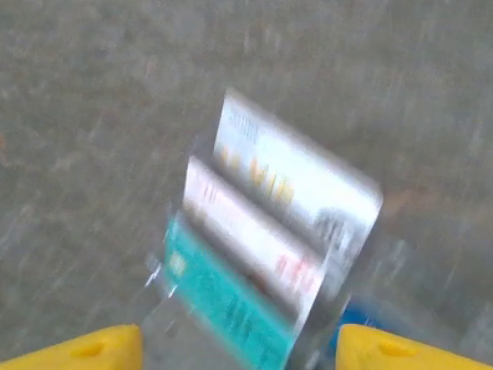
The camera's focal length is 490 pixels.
Along the approach axis only, how far from the fingertips to the teal card located at (232, 309)?
The along-axis distance from the fingertips to the teal card located at (232, 309) works out to 111 millimetres.
How much lateral travel brings the tool tip in line with the teal card located at (232, 309)?
The left/right displacement of the teal card located at (232, 309) relative to the tool tip is 4 millimetres left.
